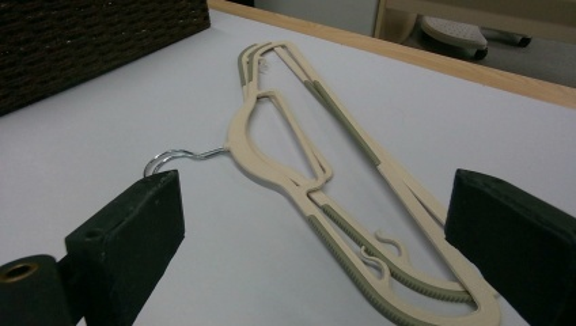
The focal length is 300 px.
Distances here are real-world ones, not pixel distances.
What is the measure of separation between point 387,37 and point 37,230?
5.463 ft

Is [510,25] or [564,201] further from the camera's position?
[510,25]

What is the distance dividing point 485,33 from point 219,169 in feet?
6.71

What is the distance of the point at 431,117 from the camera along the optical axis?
1.033 feet

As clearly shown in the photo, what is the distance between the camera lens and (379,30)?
4.677 ft

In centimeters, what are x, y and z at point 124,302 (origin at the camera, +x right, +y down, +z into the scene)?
(-3.5, 3.0, 6.4)

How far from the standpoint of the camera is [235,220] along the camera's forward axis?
0.23 metres

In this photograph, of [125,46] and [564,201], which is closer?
[564,201]

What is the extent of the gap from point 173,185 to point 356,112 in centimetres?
27.3

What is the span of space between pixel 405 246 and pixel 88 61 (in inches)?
17.03

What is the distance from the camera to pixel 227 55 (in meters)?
0.44

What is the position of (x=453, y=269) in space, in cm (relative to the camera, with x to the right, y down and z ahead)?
(11.2, 7.2, 19.8)

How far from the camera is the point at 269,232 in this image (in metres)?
0.23

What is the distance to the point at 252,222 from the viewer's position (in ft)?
0.76

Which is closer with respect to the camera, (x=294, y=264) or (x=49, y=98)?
(x=294, y=264)

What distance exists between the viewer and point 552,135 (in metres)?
0.29

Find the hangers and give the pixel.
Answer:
(299, 156)

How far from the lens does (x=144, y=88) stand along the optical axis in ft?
1.24
